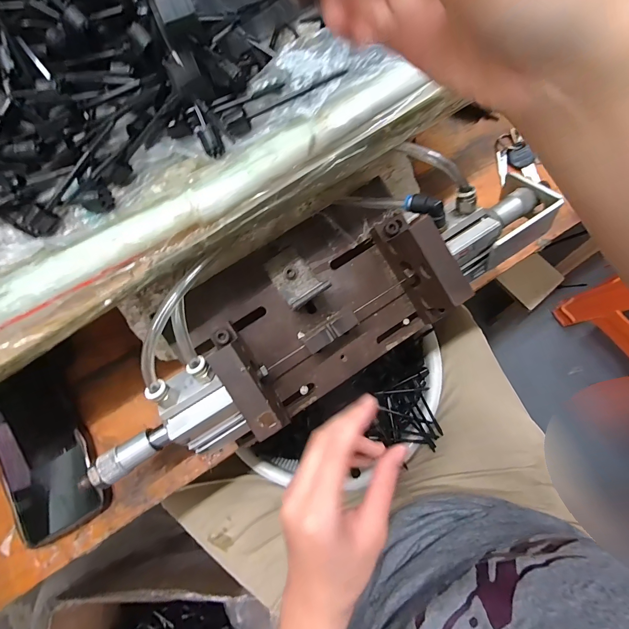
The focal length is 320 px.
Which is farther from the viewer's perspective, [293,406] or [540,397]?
[540,397]

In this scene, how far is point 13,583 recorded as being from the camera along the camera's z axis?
29.0 centimetres

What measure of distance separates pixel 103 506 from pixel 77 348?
0.156m

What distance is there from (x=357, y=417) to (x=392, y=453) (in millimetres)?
34

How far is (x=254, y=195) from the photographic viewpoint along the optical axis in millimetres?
212

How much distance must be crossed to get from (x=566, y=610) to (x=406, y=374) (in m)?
0.330

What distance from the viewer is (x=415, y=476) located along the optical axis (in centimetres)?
43.6

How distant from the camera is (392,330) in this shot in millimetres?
313

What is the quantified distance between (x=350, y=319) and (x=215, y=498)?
13.55 inches

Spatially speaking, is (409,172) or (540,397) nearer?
(409,172)

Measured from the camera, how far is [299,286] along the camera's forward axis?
0.967 feet

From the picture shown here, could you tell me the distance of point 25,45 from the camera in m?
0.214

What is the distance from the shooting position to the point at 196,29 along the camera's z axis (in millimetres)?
219

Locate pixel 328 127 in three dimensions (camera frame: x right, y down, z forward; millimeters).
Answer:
(9, -126, 216)

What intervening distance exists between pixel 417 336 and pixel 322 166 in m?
0.379

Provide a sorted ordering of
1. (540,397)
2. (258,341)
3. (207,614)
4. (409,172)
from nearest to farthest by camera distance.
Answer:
(258,341)
(409,172)
(207,614)
(540,397)

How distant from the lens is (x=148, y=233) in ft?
0.645

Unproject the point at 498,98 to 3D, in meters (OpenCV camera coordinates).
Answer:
(0.083, -0.098, 0.146)

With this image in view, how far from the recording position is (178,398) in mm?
234

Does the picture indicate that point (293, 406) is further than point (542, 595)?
Yes

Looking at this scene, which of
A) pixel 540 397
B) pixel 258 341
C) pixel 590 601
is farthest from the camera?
pixel 540 397

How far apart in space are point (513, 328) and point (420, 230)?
951 millimetres

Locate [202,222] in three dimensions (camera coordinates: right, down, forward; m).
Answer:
(-0.072, -0.060, 0.208)
